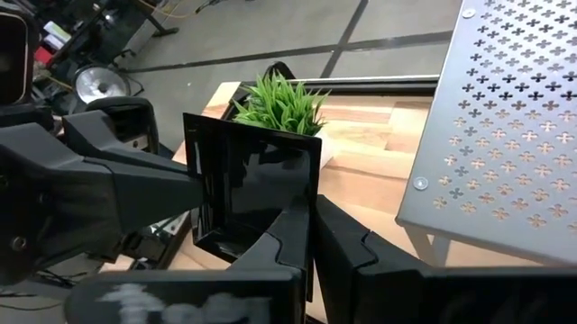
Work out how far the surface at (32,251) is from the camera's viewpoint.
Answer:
11.6 cm
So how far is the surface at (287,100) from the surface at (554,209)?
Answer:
27.2 cm
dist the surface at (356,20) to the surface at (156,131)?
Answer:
217.2 cm
